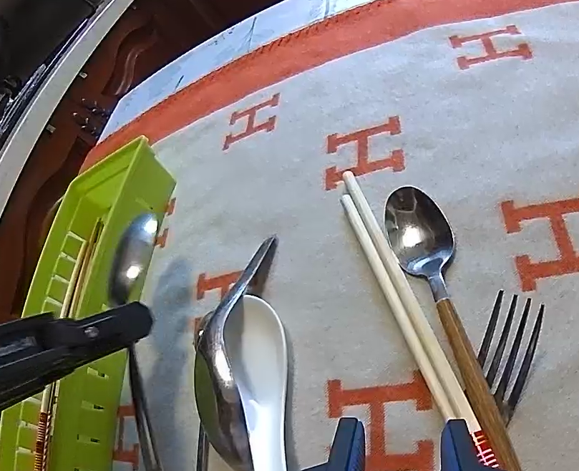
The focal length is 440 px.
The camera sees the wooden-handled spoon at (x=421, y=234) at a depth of 0.184 m.
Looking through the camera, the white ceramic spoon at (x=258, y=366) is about 0.198 m away.
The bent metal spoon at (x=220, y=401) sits 0.181 m from the camera.
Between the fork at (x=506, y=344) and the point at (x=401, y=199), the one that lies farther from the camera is the point at (x=401, y=199).
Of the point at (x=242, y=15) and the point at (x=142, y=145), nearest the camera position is the point at (x=142, y=145).
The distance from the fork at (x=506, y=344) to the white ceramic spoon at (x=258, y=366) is 0.111 m.
